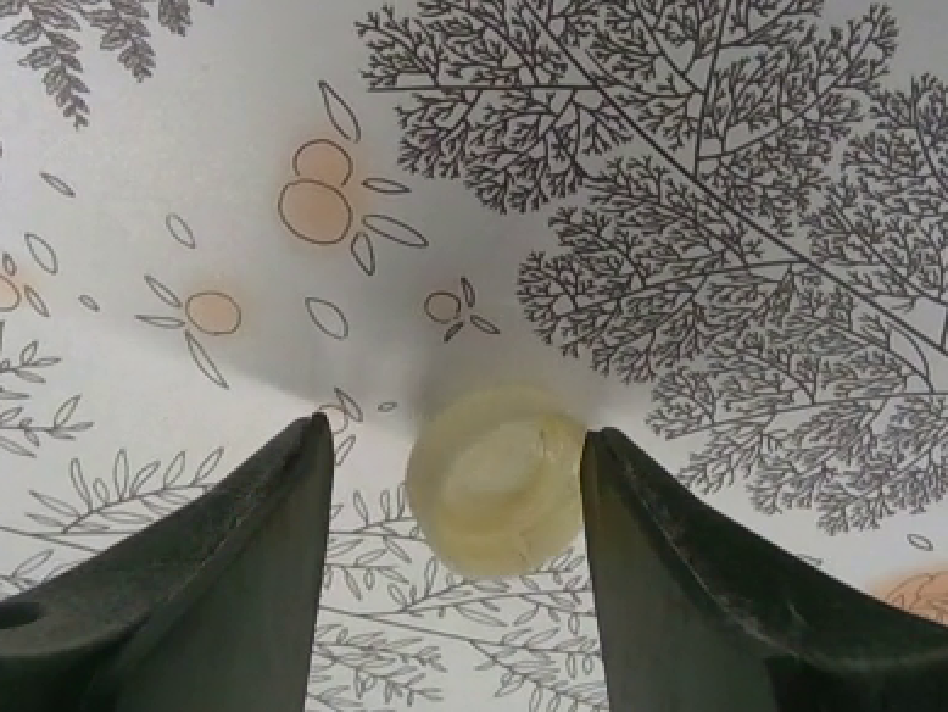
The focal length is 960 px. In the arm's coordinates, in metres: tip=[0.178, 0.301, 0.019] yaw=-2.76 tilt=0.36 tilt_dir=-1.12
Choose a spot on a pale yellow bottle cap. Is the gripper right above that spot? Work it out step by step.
Pale yellow bottle cap: pixel (495, 462)
Spot straight below the gripper: (456, 411)
Gap right in the image ≈ 0.007 m
Gap up in the image ≈ -0.007 m
Image right, in the arm's axes = (cos(yaw), sin(yaw)) = (cos(-2.76), sin(-2.76)) = (-0.928, -0.372)
Image up, in the arm's axes = (-sin(yaw), cos(yaw)) = (0.372, -0.928)
Move = gap right × image right + gap up × image up = 0.007 × (-0.928, -0.372) + (-0.007) × (0.372, -0.928) = (-0.009, 0.004) m
New position = tip + move = (0.178, 0.301) + (-0.009, 0.004) = (0.169, 0.305) m
Length of the move = √((-0.009)² + 0.004²) = 0.010 m
Lined up (within 0.02 m)? 0.010 < 0.02, so yes
